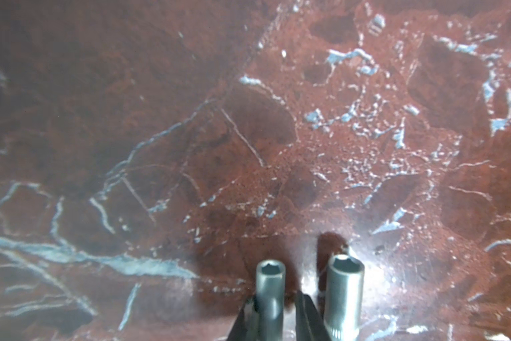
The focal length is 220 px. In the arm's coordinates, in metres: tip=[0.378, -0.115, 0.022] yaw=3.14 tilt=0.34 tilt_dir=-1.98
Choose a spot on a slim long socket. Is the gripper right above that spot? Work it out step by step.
Slim long socket: at (269, 270)
Where the gripper would land: (277, 304)
Offset right in the picture ~ -0.004 m
Offset up in the picture ~ 0.017 m
Picture right, in the arm's axes = (cos(yaw), sin(yaw)) = (cos(3.14), sin(3.14)) = (-1.000, 0.002)
Picture up, in the arm's axes = (-sin(yaw), cos(yaw)) = (-0.002, -1.000)
Move = offset right * picture right + offset up * picture up = -0.004 * (-1.000, 0.002) + 0.017 * (-0.002, -1.000) = (0.004, -0.017) m
Goal = tip + move = (0.378, -0.115) + (0.004, -0.017) = (0.382, -0.132) m
Distance to move = sqrt(0.004**2 + (-0.017)**2) = 0.017 m
Lined up (within 0.02 m)? 0.017 < 0.02, so yes
